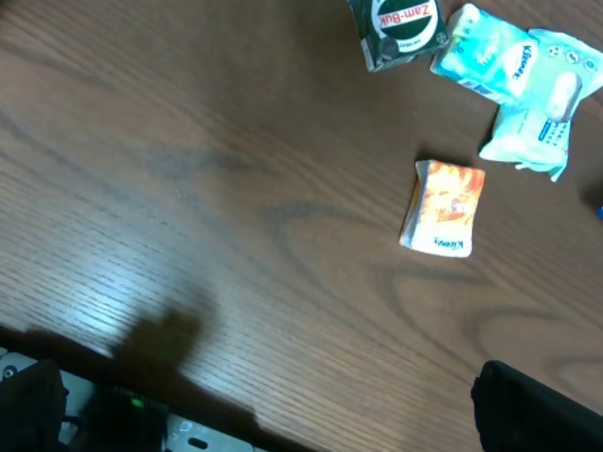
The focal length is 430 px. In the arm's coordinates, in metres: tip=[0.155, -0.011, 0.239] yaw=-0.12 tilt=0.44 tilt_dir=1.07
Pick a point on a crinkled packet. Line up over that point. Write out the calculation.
Crinkled packet: pixel (450, 184)
Spot straight below the gripper: (210, 261)
Error right in the image ≈ 0.185 m
Error up in the image ≈ 0.065 m
Image right, in the arm's axes = (cos(yaw), sin(yaw)) = (cos(-0.12), sin(-0.12)) = (0.993, -0.120)
Image up, in the arm's axes = (-sin(yaw), cos(yaw)) = (0.120, 0.993)
Move = error right × image right + error up × image up = 0.185 × (0.993, -0.120) + 0.065 × (0.120, 0.993) = (0.192, 0.042) m
Goal = tip + move = (0.155, -0.011) + (0.192, 0.042) = (0.347, 0.031) m
Distance to move = √(0.192² + 0.042²) = 0.197 m
Lined up before moving (within 0.02 m)? 0.197 ≥ 0.02, so no
